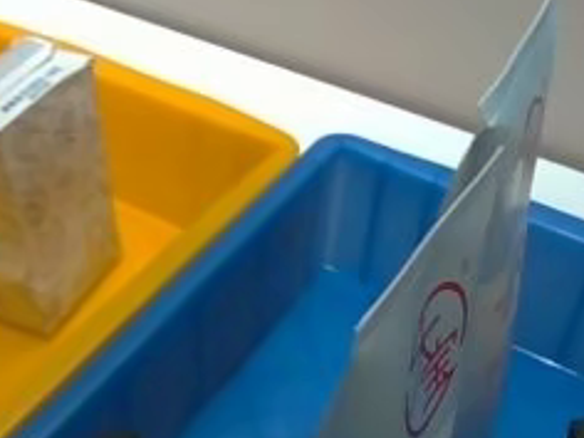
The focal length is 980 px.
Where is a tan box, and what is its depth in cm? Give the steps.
Pixel: (23, 184)
Opposite edges: (2, 53), (45, 332)
Apparent size = √((45 - 2)² + (332 - 53)²) = 282 px
Actual size ≈ 10.9 cm
Distance = focal length × actual size / apparent size = 980 × 10.9 / 282 = 37.9 cm
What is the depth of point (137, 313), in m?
0.32
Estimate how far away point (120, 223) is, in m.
0.46
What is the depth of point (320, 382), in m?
0.41
